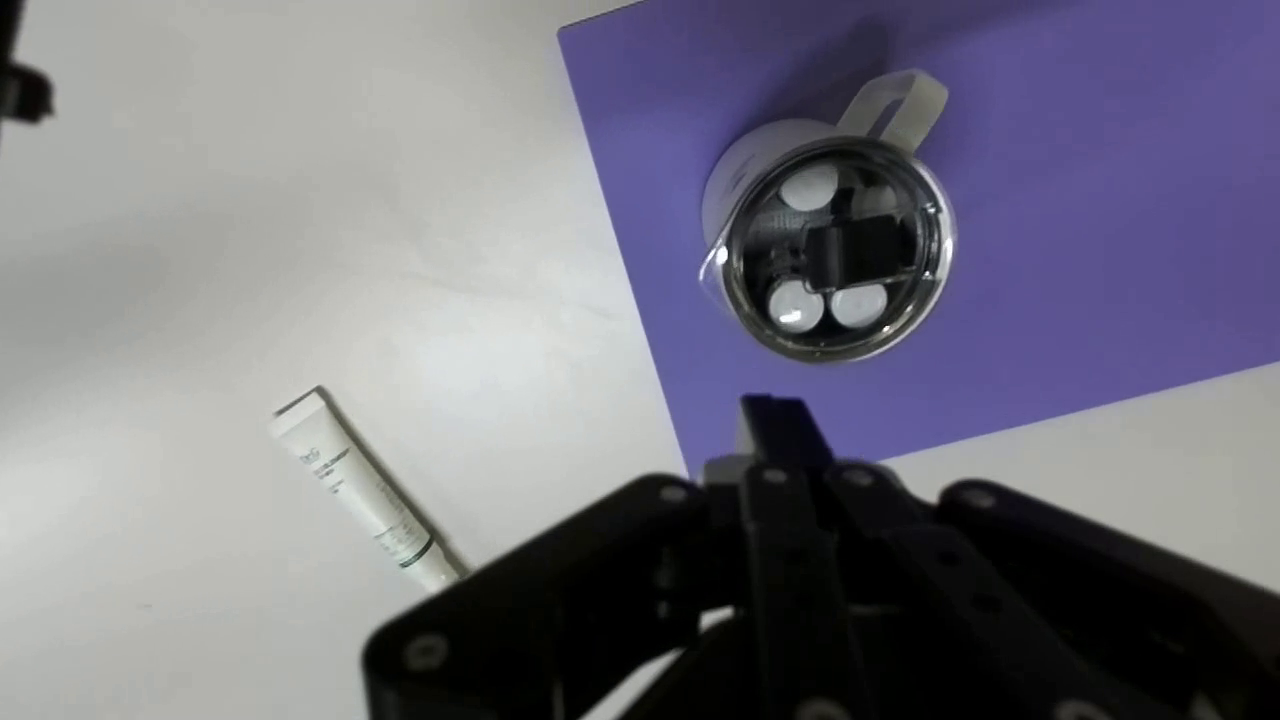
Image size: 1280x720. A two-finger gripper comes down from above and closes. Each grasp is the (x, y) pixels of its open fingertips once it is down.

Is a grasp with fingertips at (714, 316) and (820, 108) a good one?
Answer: Yes

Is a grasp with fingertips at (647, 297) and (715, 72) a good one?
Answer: No

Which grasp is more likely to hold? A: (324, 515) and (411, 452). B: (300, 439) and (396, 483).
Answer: A

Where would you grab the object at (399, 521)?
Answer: [[345, 516], [407, 469]]

